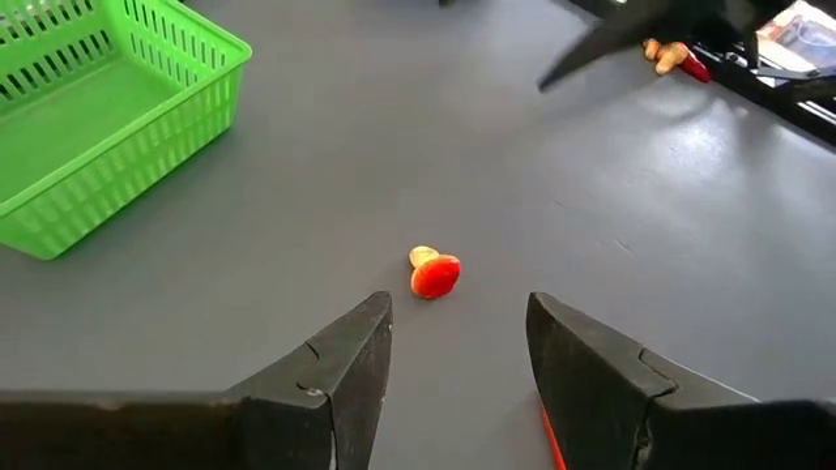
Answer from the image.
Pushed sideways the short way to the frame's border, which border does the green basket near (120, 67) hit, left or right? Left.
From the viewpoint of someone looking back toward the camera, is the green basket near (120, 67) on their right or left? Right.
